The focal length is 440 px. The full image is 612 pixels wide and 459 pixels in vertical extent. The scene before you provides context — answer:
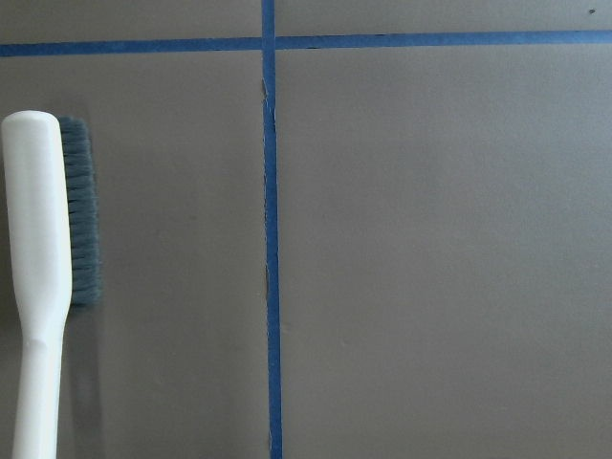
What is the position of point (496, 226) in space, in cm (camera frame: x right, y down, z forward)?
(15.3, -0.2, 35.6)

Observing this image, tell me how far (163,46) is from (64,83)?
0.086 meters

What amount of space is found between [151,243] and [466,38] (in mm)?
301

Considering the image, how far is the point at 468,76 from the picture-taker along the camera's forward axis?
35.4 cm

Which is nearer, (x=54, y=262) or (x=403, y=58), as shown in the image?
(x=54, y=262)

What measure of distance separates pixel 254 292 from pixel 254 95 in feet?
0.520

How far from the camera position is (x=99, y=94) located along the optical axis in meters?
0.355

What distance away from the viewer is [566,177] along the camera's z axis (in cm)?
35.5

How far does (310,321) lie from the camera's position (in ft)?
1.174

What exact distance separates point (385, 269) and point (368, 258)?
0.64 inches

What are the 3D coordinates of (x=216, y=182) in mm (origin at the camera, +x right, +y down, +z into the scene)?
(-73, -37, 356)

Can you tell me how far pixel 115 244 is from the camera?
0.358 m

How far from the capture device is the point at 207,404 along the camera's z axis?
0.359m

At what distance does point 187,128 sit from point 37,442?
24.0cm

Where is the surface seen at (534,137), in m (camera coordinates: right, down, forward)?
(0.182, -0.073, 0.354)

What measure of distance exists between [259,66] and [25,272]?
0.227 metres

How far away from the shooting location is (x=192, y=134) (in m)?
0.355

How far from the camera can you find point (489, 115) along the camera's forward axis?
1.162ft

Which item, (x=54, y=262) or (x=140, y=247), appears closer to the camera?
(x=54, y=262)

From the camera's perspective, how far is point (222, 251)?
1.171ft
